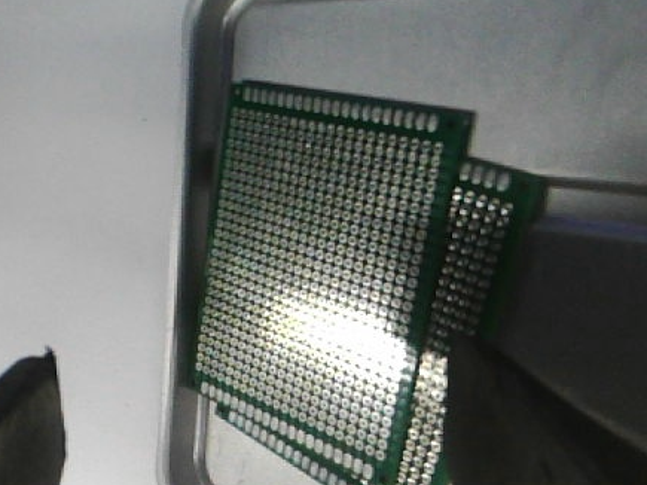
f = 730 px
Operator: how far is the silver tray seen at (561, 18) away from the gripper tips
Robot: 90 mm.
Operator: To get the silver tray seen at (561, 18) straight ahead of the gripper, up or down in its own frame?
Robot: Up.
